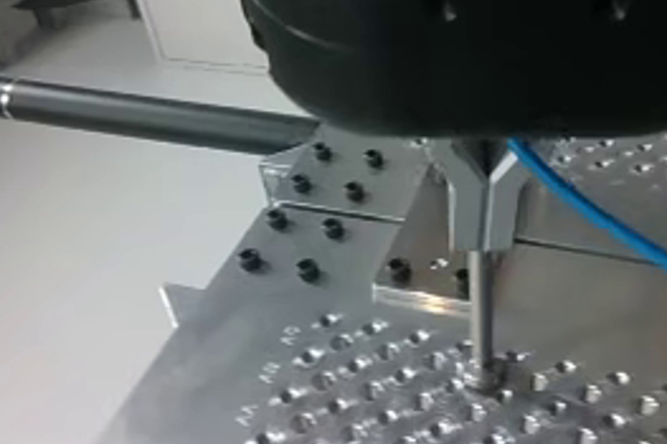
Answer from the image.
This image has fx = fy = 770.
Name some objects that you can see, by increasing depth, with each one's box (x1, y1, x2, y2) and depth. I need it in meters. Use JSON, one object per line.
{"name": "black screw", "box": [454, 269, 469, 299], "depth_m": 0.334}
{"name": "black screw", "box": [388, 259, 411, 284], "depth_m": 0.336}
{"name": "black screw", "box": [297, 259, 322, 284], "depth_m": 0.346}
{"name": "black screw", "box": [238, 249, 264, 271], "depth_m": 0.352}

